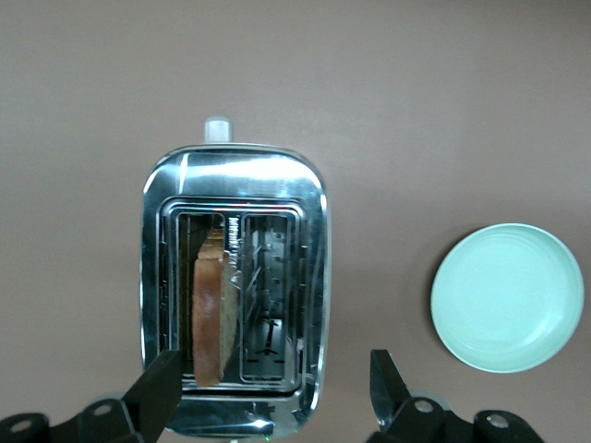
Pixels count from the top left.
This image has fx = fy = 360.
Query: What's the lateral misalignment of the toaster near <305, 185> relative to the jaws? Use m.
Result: 0.015 m right
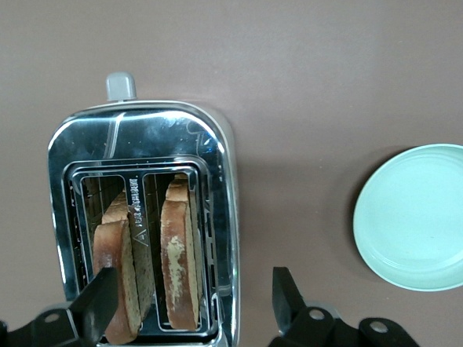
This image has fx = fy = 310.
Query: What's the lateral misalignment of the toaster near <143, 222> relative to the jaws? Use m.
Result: 0.048 m left
